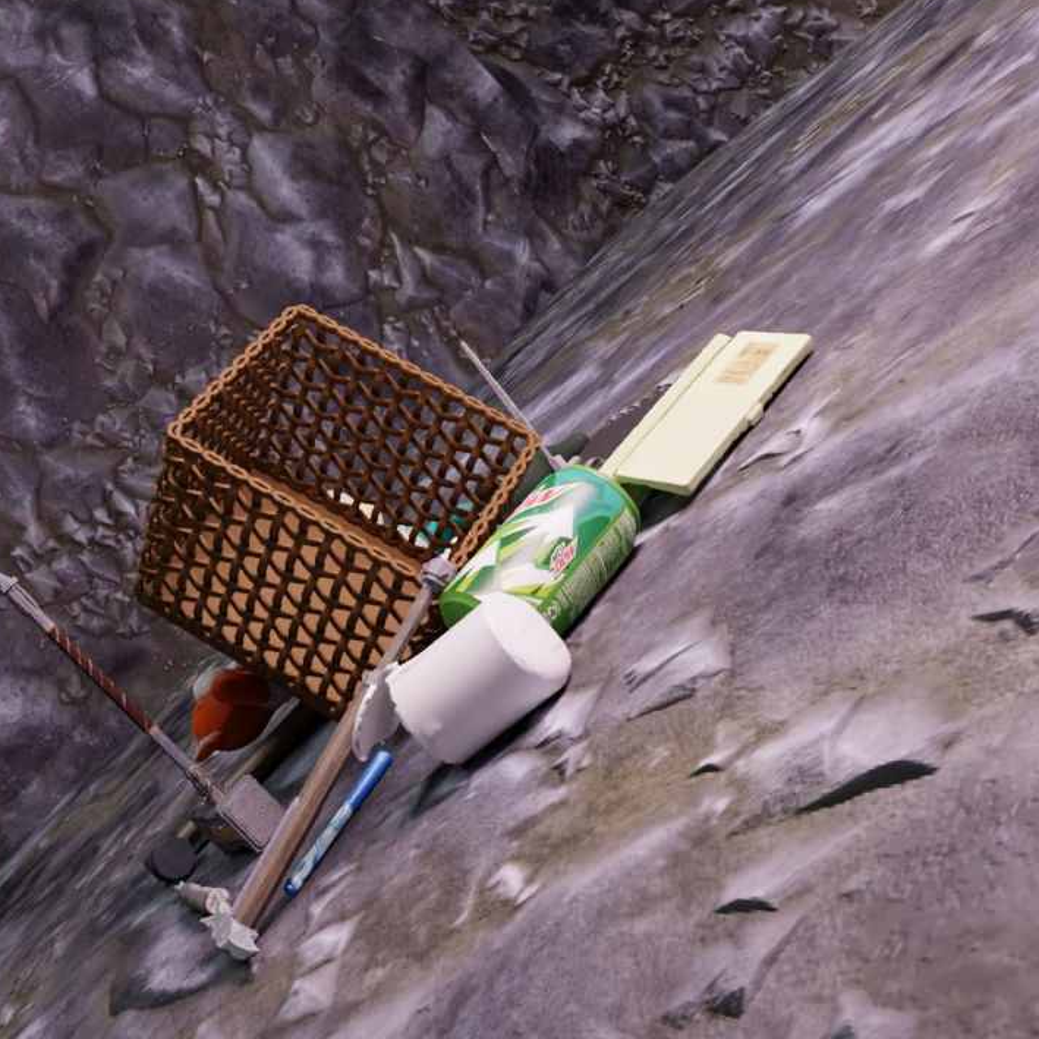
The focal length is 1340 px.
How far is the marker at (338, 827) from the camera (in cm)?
99.2
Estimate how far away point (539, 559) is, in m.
0.92
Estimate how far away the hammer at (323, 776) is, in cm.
95.3
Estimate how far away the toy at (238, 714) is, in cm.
141.6
